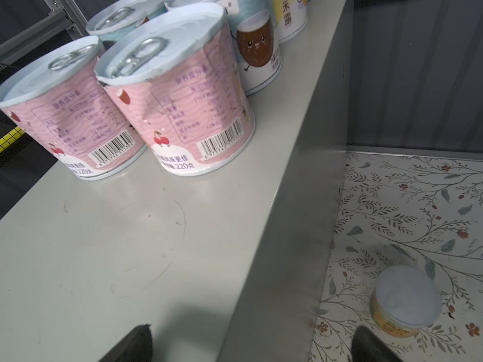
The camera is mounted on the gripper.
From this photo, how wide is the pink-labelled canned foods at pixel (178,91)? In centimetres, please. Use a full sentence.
The pink-labelled canned foods at pixel (178,91) has a width of 6.4 cm.

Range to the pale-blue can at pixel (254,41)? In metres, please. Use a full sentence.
From the viewpoint of this photo, the pale-blue can at pixel (254,41) is 0.164 m away.

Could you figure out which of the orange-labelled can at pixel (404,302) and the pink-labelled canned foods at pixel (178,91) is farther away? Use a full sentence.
Given the orange-labelled can at pixel (404,302) and the pink-labelled canned foods at pixel (178,91), the farther one from the lens is the orange-labelled can.

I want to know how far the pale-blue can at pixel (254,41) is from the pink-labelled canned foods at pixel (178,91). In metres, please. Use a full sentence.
The estimated distance from the pink-labelled canned foods at pixel (178,91) to the pale-blue can at pixel (254,41) is 0.084 m.

